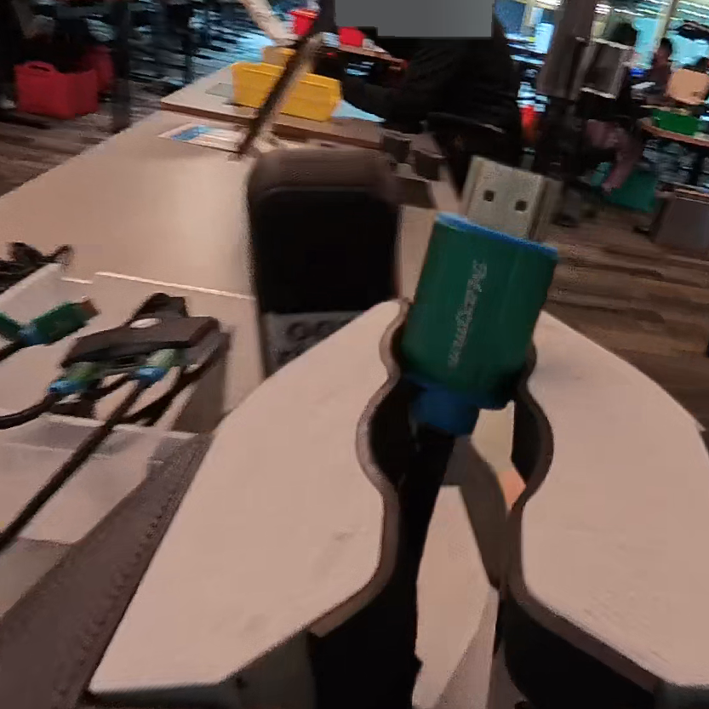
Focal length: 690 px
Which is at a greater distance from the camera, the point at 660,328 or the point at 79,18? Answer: the point at 79,18
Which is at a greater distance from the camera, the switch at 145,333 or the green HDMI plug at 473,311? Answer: the switch
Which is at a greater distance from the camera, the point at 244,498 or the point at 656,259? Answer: the point at 656,259
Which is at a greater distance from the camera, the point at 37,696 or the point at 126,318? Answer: the point at 126,318
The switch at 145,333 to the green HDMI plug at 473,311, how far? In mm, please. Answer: 388 mm
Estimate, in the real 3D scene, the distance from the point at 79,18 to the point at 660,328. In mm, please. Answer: 3916 mm
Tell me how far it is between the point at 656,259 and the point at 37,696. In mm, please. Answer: 4348 mm
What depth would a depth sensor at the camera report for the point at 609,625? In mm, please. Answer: 65 mm
